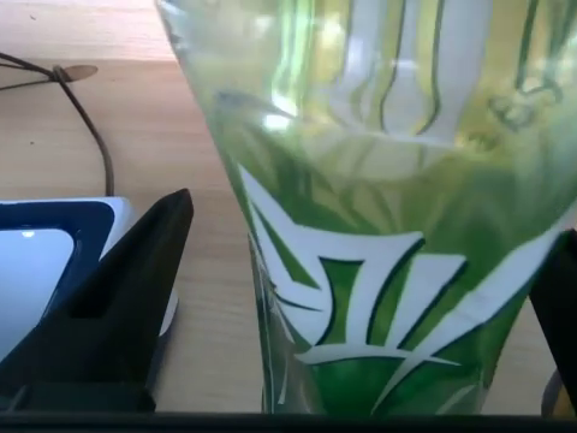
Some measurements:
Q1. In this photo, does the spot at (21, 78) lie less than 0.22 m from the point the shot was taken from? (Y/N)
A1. N

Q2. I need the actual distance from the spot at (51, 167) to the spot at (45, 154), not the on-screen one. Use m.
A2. 0.024 m

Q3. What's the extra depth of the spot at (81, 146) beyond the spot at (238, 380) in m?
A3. 0.161 m

